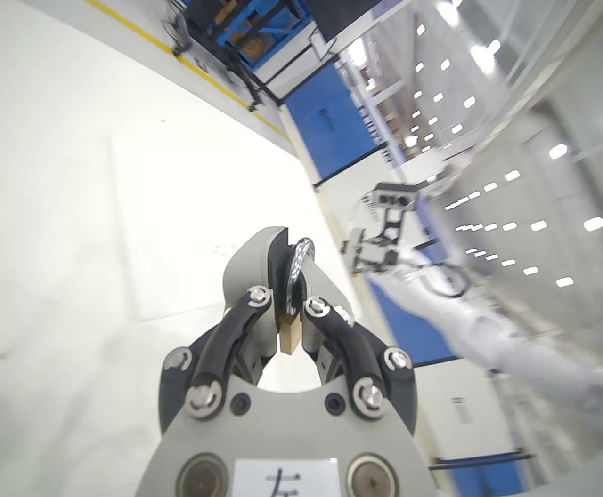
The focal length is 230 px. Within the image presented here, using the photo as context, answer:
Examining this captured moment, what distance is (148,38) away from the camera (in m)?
1.463

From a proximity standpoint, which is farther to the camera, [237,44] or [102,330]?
[237,44]

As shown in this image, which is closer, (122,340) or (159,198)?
(122,340)

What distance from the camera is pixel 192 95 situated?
38.5cm

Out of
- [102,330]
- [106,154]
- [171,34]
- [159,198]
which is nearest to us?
[102,330]

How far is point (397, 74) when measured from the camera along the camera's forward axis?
4.126 m

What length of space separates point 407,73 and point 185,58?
4.227 metres

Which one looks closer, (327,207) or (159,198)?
(159,198)

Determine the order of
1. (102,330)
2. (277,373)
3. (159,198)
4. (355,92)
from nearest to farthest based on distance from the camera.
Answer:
(102,330) → (159,198) → (277,373) → (355,92)

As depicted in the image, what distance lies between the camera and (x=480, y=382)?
2862mm

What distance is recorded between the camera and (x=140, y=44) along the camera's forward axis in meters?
1.371

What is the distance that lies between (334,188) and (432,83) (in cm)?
294.4

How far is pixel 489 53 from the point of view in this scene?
290.2 centimetres

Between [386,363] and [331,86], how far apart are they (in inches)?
156.40

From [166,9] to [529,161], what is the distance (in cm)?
550.2

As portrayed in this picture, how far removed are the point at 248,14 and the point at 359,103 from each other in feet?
5.568

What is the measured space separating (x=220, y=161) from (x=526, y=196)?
18.566 ft

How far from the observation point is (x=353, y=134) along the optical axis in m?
3.167

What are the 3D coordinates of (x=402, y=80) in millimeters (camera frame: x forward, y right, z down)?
(4136, 2096, -3227)

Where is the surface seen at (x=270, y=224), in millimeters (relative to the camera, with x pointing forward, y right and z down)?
(446, -44, -49)

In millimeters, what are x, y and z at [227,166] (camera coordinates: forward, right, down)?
(392, -115, -144)

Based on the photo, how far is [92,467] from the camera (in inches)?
5.16

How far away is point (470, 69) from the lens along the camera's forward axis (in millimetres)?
3306
